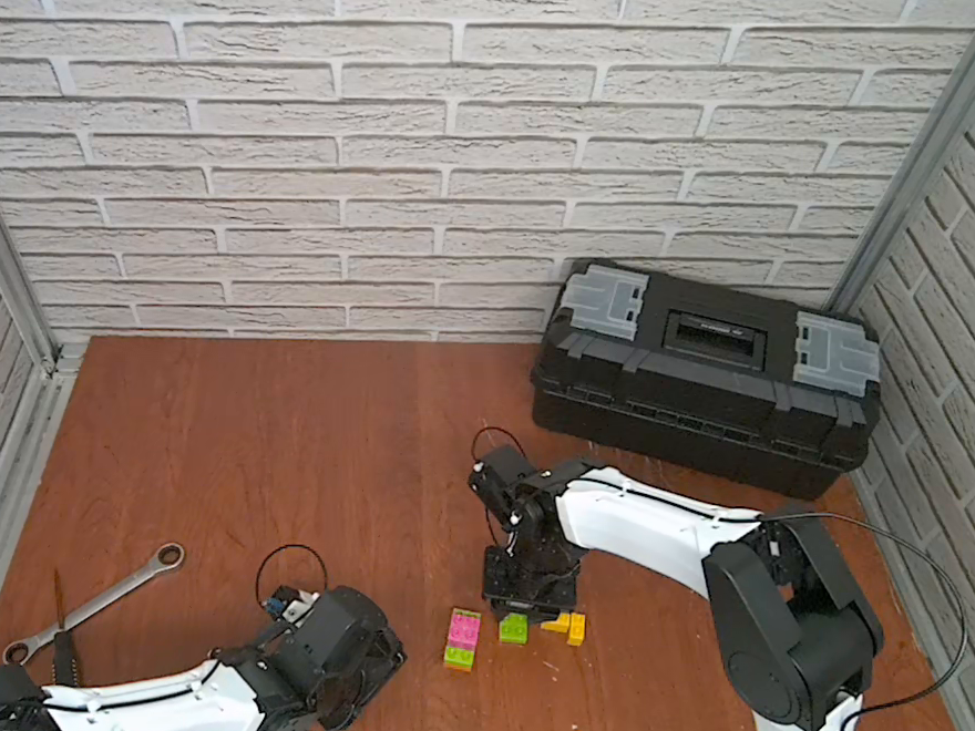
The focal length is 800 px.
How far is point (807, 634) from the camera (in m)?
0.543
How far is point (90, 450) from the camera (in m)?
1.112
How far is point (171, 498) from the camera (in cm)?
106.6
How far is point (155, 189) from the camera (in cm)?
105.7
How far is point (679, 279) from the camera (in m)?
1.142
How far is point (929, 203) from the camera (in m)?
1.009
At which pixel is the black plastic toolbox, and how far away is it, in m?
(745, 388), 0.966 m
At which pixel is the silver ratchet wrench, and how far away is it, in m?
(168, 559), 0.992 m
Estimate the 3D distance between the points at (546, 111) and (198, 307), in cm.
56.9
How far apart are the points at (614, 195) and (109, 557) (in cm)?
80.6
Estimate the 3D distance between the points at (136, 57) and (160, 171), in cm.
14.9
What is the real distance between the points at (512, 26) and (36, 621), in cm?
87.7
